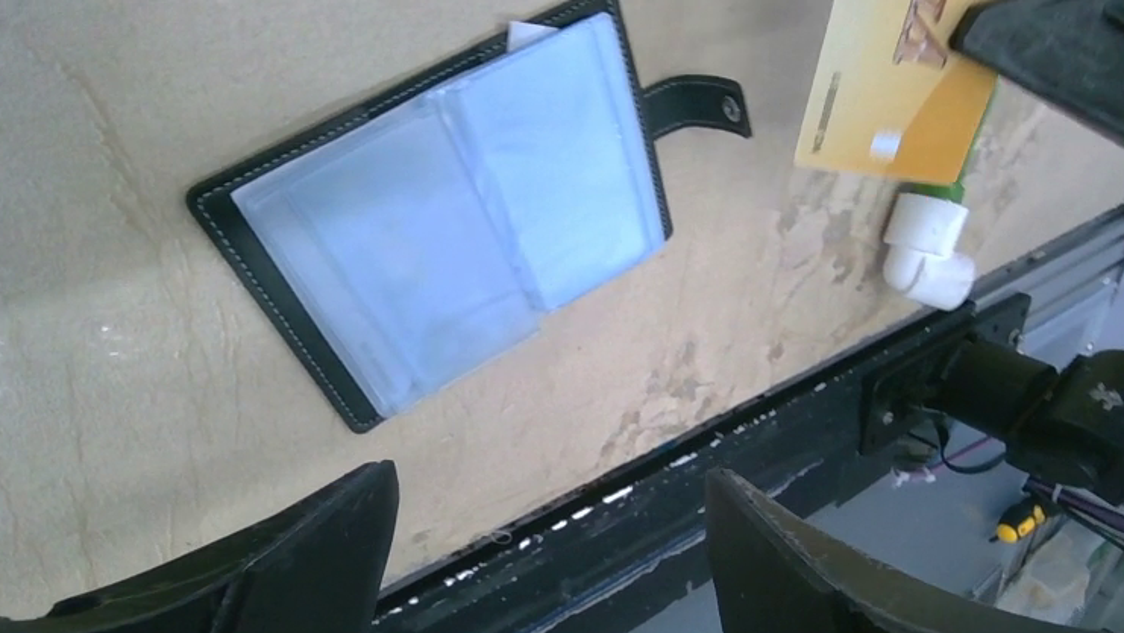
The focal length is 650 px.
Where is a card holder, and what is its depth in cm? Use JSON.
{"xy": [430, 214], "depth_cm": 22.0}
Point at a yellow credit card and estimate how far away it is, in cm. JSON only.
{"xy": [872, 91], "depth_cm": 20.1}
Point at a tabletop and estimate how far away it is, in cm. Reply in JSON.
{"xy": [81, 395], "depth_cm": 19.3}
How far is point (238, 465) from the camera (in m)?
0.229
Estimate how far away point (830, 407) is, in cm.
43.3
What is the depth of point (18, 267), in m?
0.172
